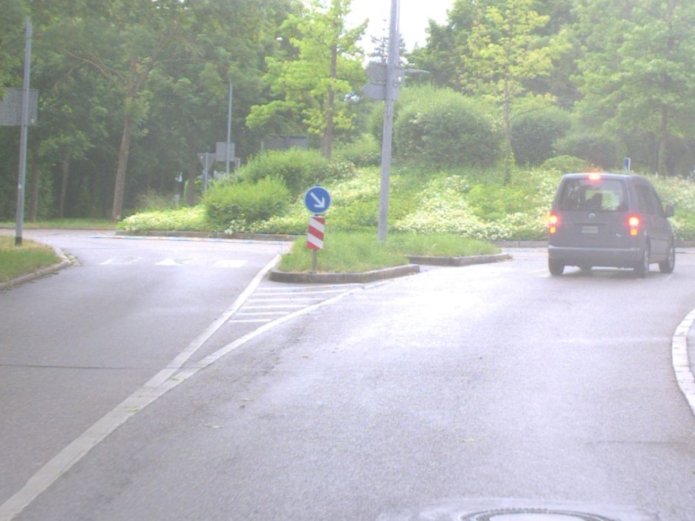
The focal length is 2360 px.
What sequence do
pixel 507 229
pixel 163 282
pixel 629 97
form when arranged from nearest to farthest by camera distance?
pixel 163 282, pixel 507 229, pixel 629 97

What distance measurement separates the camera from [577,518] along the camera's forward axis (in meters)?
11.4

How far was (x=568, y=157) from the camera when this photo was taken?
66.7 metres

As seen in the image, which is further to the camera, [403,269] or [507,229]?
[507,229]

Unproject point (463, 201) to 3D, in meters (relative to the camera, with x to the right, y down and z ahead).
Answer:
(2.90, -1.46, 58.82)

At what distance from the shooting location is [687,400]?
1873cm

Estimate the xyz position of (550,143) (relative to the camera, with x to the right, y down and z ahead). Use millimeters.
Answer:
(5778, -3305, 66668)

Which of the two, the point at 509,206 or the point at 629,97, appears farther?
the point at 629,97

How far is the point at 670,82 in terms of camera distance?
210 feet

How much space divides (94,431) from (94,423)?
491 millimetres

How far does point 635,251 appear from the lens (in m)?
40.6

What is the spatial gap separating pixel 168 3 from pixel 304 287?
606 cm

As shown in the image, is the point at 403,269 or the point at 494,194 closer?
the point at 403,269

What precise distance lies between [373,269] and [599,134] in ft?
101

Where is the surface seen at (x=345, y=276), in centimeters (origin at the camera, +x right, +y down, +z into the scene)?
(-4, 25, 3685)

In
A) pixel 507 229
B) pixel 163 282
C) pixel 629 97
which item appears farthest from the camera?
pixel 629 97

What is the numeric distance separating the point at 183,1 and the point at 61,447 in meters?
25.5

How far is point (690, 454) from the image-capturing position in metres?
14.4

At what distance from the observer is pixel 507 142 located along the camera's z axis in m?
62.8

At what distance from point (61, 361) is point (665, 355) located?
6315 millimetres

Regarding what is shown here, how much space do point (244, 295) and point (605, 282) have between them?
28.4ft

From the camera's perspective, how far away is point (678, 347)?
82.5 feet

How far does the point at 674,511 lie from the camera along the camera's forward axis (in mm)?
11754
